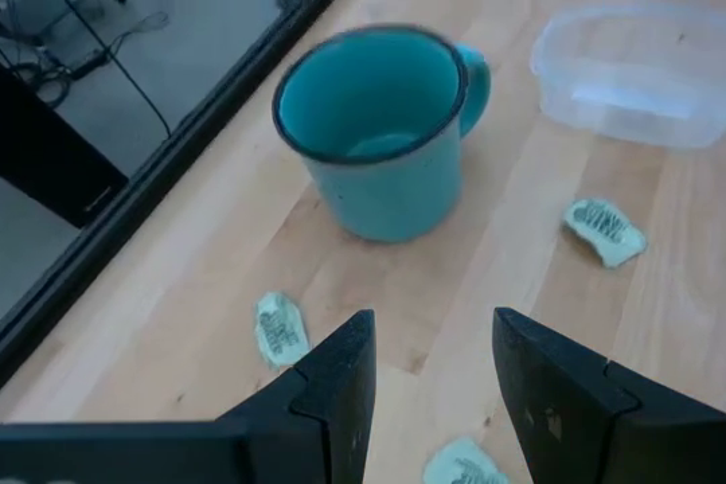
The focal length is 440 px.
[request] Viewing this photo on a small screen that starts at the top and scrolls down, which of the pale green Stevia packet at (600, 223) or the teal mug at (382, 94) comes into view first?
[reply] the teal mug
[request] If the arms must not cross, with one working from the image's left and the other from its right, which object goes to the right arm, the pale green Stevia packet at (600, 223) or the teal mug at (382, 94)?
[reply] the pale green Stevia packet
[request] Would nudging the teal mug at (382, 94) leftward in the camera's view give it more room from the pale green Stevia packet at (600, 223)?
[reply] yes
[request] If the photo were a map with north at the top, would the teal mug at (382, 94) be north of the pale green Stevia packet at (600, 223)?
[reply] yes
